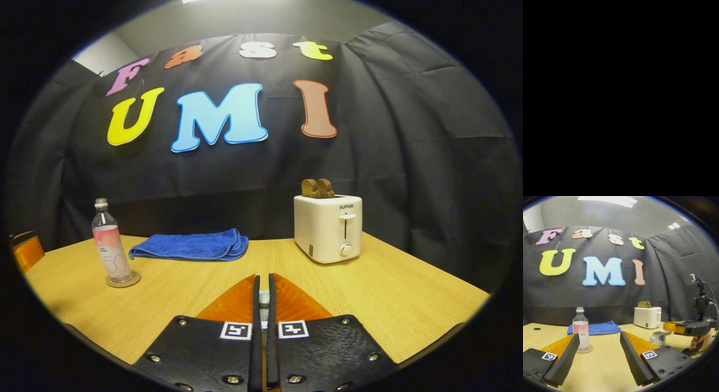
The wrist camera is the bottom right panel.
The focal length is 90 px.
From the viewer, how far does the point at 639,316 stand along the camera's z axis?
673mm

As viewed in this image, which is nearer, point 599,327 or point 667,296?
point 599,327

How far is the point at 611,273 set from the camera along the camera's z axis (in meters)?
0.744

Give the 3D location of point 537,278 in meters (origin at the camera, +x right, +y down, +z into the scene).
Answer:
(-0.696, -0.166, 0.475)

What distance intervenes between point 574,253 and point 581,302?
0.530 m

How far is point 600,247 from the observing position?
766 mm

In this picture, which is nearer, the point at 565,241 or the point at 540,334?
the point at 540,334

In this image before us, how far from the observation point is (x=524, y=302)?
39.0 cm

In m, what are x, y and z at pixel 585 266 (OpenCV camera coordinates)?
(-0.294, -0.276, 0.669)

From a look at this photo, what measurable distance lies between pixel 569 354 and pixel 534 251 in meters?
1.116

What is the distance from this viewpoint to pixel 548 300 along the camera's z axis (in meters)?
0.507

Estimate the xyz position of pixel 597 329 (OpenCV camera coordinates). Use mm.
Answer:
(-147, 271, 519)

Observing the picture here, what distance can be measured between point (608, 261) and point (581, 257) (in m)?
0.252

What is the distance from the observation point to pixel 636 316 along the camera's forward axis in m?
0.711

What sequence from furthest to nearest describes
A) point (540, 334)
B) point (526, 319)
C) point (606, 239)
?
point (606, 239), point (526, 319), point (540, 334)

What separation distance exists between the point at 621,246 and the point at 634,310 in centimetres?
79.8

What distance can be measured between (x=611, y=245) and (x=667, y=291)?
0.897m

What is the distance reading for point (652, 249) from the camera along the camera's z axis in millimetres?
1105

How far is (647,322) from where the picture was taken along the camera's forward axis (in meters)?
0.584

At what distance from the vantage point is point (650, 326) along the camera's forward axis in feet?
1.834

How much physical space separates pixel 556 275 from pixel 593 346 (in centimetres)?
66.2

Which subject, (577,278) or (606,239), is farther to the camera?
(606,239)

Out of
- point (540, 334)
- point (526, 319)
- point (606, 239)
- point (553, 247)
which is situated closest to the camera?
point (540, 334)
